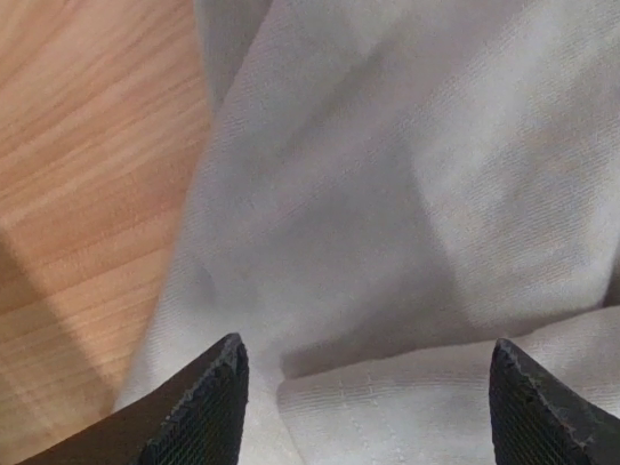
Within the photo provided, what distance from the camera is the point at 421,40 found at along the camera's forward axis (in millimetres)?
145

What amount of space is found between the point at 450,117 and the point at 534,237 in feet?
0.104

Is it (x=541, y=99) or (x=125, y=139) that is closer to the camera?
(x=541, y=99)

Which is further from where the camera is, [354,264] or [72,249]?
[72,249]

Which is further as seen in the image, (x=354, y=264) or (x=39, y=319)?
(x=39, y=319)

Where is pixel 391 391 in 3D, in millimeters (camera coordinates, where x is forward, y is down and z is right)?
(172, 37, 19)

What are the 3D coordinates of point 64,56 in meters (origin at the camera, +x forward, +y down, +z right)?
(0.165, -0.037, -0.052)

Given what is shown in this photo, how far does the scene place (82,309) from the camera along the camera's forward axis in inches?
7.60

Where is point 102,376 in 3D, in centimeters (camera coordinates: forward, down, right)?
(20.2, 3.9, -5.5)

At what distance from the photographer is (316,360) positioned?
0.586ft

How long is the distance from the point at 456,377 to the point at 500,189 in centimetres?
4.6

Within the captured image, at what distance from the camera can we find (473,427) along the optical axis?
6.89 inches

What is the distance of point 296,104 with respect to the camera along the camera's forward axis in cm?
15.4

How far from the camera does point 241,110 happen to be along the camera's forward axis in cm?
15.3

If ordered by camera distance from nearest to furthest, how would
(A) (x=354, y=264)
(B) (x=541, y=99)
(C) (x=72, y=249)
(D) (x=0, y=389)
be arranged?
1. (B) (x=541, y=99)
2. (A) (x=354, y=264)
3. (C) (x=72, y=249)
4. (D) (x=0, y=389)

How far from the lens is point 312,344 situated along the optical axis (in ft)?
0.579

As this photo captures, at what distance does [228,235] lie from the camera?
0.166 meters

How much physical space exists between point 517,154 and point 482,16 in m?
0.028

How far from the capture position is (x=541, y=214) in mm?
152

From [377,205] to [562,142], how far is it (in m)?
0.040

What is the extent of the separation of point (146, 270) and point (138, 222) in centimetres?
1.3

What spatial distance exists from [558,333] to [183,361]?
0.092 metres

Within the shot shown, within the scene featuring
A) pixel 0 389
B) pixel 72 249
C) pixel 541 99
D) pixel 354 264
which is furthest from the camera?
pixel 0 389
